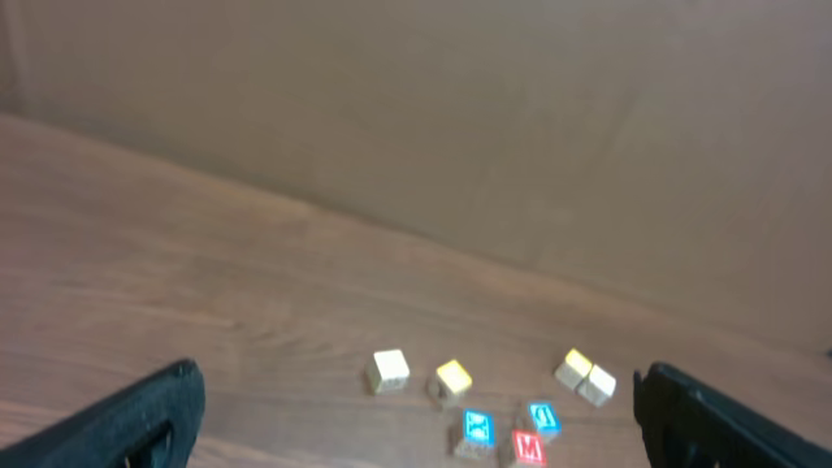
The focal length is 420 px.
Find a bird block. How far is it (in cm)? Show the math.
Pixel: (388, 371)
Edge pixels: (366, 374), (409, 368)
Apparent span = √((409 − 366)² + (374 − 368)²) = 43 px
Actual span ≈ 4.4 cm
Depth = focal length × actual span / apparent span = 420 × 4.4 / 43 = 43.0 cm
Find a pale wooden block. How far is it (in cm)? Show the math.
Pixel: (596, 389)
Edge pixels: (589, 399), (608, 373)
Apparent span = √((608 − 589)² + (399 − 373)²) = 32 px
Actual span ≈ 4.0 cm
Depth = focal length × actual span / apparent span = 420 × 4.0 / 32 = 52.5 cm
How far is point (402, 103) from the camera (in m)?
0.565
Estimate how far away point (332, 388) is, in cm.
41.6
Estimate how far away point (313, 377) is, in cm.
41.8
